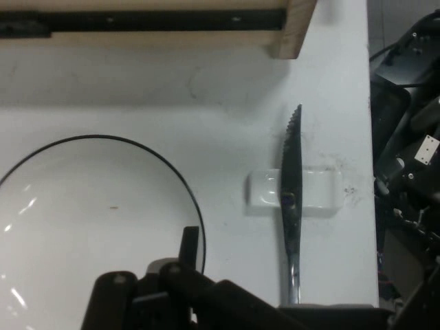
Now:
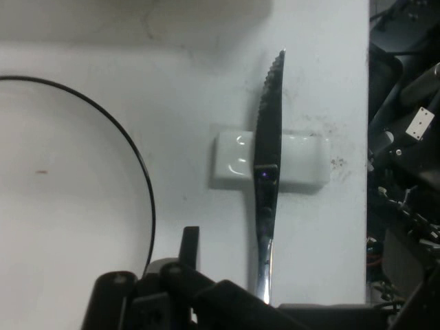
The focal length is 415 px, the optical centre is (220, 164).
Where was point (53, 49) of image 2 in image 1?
[118, 110]
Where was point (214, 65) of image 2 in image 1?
[244, 116]
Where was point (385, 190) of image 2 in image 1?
[400, 212]
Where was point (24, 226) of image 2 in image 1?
[101, 251]
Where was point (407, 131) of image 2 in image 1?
[415, 157]
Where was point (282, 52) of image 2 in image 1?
[299, 105]
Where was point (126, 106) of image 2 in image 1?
[177, 152]
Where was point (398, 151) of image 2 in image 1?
[410, 175]
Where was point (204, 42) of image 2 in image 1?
[236, 98]
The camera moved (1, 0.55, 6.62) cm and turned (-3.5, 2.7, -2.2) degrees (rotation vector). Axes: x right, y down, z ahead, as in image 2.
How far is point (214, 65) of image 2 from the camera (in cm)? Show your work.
Same point in image 1: (244, 116)
Lens distortion: small
With the camera's turn undone = (244, 116) rotated by (3.5, -2.7, 2.2) degrees = (227, 91)
Disparity in y = 91 − 65 = 26 px
Pixels from centre = 91 − 164 = -73 px
Depth = (focal length × move down − pixels from centre × move ahead) / disparity = (415 × 0.55 − (-73) × 6.62) / 26 = (228.25 − (-483.26)) / 26 = 711.51 / 26 = 27.4 cm
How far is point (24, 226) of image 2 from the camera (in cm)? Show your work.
Same point in image 1: (101, 251)
Lens distortion: small
With the camera's turn undone = (101, 251) rotated by (3.5, -2.7, 2.2) degrees = (78, 221)
Disparity in x = 78 − 24 = 54 px
Pixels from centre = 78 − 220 = -142 px
Depth = (focal length × move right − pixels from centre × move ahead) / disparity = (415 × 1 − (-142) × 6.62) / 54 = (415 − (-940.04)) / 54 = 1355.04 / 54 = 25.1 cm
